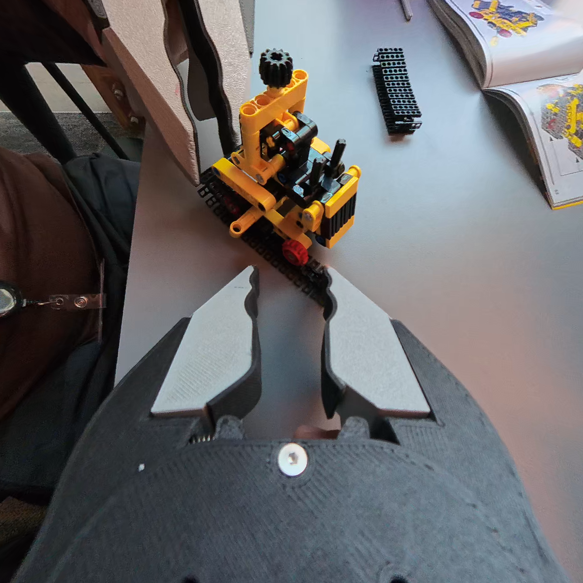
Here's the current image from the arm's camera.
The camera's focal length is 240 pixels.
Operator: What's the distance from my viewpoint to the black track at column 284, row 261? No need to be exact. Use a full sentence.
Robot: The distance between the lens and the black track at column 284, row 261 is 16 cm.
Operator: is the point at column 269, row 518 behind the point at column 185, row 293 depth-wise
Robot: no
Operator: Depth-wise, the point at column 35, row 476 or the point at column 113, row 405: which comes first? Use a full sentence.
Robot: Of the two, the point at column 35, row 476 and the point at column 113, row 405, the one nearest the camera is the point at column 113, row 405.
Operator: If I'm looking through this camera, how far away is the point at column 302, row 198? No need to be exact. Use a full sentence.
Robot: The estimated depth of the point at column 302, row 198 from the camera is 12 cm.
Operator: Which is nearer in depth, the point at column 119, row 57 or the point at column 292, row 33? Use a full sentence.
Robot: Of the point at column 119, row 57 and the point at column 292, row 33, nearest the camera position is the point at column 119, row 57.
Operator: What distance is there between the point at column 269, row 518 and the black track at column 284, row 261? No need to be exact. Use a full sentence.
Robot: Between the point at column 269, row 518 and the black track at column 284, row 261, the distance is 13 cm.
Operator: How far is the point at column 292, row 33 to the point at column 302, row 198? No need to be exact. Use a full sentence.
Robot: The direct distance between the point at column 292, row 33 and the point at column 302, row 198 works out to 21 cm.
Operator: In three-dimensional space, how far apart are the point at column 113, row 405 and the point at column 119, row 57? No need to be exact. Use a full sentence.
Robot: The direct distance between the point at column 113, row 405 and the point at column 119, row 57 works out to 14 cm.
